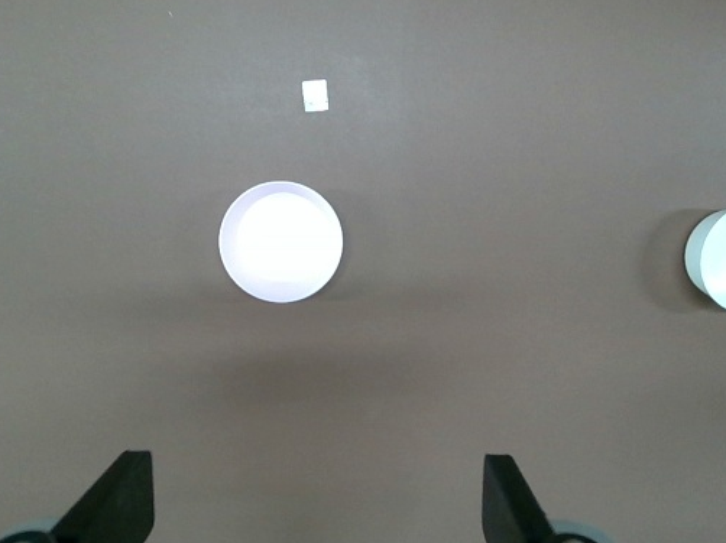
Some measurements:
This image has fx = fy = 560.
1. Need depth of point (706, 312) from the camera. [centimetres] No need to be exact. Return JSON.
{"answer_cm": 65}
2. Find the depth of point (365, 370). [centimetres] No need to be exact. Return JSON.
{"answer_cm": 62}
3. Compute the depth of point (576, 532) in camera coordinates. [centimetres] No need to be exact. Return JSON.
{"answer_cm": 68}
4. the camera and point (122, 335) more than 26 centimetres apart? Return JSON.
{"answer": true}
